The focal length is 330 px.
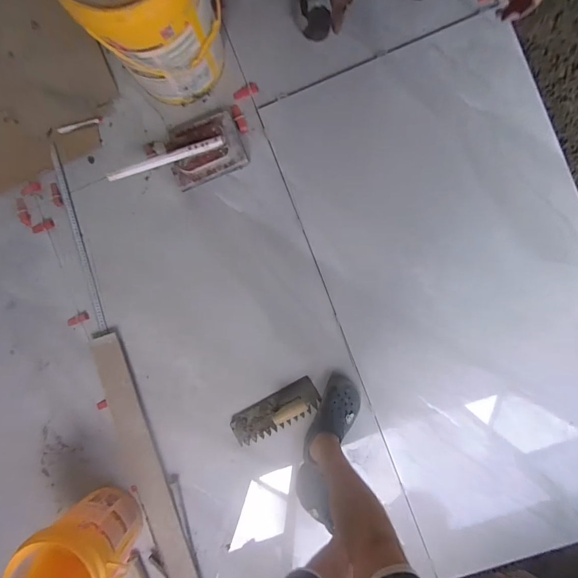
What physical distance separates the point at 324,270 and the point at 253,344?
1.072 feet

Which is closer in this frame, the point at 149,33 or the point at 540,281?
the point at 149,33

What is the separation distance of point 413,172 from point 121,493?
50.24 inches

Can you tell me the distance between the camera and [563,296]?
3.136ft

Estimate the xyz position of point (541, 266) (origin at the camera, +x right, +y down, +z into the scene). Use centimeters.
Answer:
(73.9, -6.6, 95.3)

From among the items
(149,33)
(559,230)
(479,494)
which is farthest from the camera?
(479,494)

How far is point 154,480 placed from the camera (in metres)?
0.989

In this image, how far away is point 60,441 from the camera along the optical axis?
40.10 inches

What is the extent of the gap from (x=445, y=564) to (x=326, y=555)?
0.516 m

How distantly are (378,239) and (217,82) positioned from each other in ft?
2.253

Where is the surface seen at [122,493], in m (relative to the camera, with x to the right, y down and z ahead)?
(-0.513, 0.630, 0.993)

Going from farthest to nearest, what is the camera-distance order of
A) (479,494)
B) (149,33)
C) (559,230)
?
(479,494) → (559,230) → (149,33)

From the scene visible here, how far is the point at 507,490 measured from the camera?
98.0 centimetres

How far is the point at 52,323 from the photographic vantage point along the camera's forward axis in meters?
1.018

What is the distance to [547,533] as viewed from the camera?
943 millimetres

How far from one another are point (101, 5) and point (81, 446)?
3.818 feet

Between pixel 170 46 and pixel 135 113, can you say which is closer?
pixel 170 46

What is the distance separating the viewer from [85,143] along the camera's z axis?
1.039 meters

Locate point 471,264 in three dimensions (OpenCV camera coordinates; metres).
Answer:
(0.546, -0.072, 0.974)

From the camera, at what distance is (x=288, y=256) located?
39.33 inches

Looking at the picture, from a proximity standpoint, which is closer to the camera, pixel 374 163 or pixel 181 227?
pixel 374 163

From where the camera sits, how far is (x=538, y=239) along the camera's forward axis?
3.052 feet

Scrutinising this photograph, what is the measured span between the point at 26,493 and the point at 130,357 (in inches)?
28.17
